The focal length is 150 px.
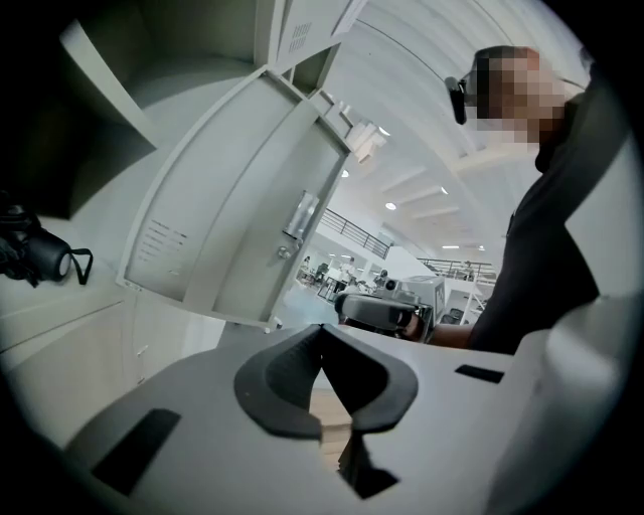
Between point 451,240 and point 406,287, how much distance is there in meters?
6.661

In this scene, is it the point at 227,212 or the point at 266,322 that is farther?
the point at 266,322

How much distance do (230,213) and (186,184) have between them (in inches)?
3.06

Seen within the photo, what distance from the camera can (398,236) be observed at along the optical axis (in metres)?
5.936

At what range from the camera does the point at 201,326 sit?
1.553 feet

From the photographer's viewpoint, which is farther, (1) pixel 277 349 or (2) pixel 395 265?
(2) pixel 395 265

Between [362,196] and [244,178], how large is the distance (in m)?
6.085

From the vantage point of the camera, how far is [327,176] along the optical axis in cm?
30.1

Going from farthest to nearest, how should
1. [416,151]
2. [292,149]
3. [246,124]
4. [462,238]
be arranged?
1. [462,238]
2. [416,151]
3. [292,149]
4. [246,124]

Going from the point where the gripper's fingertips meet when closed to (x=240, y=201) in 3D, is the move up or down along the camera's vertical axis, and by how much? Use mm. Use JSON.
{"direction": "up", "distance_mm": 135}

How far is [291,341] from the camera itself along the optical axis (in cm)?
8.1

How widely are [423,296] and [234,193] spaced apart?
311mm

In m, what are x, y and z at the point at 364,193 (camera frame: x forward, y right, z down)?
(5.451, 1.679, -2.366)

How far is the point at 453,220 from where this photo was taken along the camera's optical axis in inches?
158.75

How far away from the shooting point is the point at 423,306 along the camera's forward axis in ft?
0.577

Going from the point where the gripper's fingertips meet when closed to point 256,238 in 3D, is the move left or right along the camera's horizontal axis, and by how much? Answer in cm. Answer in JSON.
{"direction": "left", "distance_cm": 11.4}

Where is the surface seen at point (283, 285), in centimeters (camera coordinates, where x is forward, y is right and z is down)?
(27.9, -7.1, 5.7)

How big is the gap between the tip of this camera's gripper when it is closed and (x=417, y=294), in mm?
156

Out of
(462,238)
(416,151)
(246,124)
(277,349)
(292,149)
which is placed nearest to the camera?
(277,349)

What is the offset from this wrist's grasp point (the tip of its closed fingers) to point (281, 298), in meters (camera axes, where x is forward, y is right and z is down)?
(0.170, -0.084, 0.029)

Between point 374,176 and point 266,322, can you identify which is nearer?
point 266,322

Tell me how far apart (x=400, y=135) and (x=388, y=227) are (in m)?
5.168

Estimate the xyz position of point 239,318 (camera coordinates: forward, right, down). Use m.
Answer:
(0.232, -0.139, 0.109)

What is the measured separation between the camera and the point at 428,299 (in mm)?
179

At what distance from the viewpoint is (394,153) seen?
139.22 inches

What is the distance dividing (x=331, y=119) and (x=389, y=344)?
2.761 feet

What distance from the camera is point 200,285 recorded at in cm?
18.8
